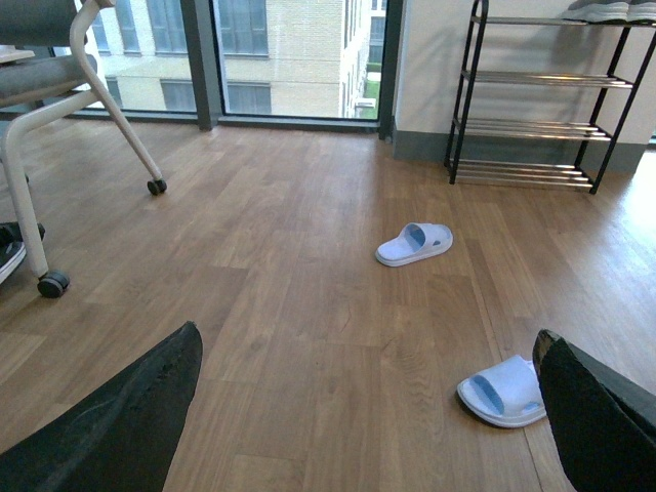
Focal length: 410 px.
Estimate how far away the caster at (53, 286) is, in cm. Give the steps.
Physical size ~ 6.0 cm
Edges: (53, 271), (53, 297)
Size in pixels = 297 - 271 = 26 px
Distance = focal length * physical size / size in pixels = 410 * 6.0 / 26 = 94.6 cm
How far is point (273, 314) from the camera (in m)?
0.856
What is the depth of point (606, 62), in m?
1.263
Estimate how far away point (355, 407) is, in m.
0.664
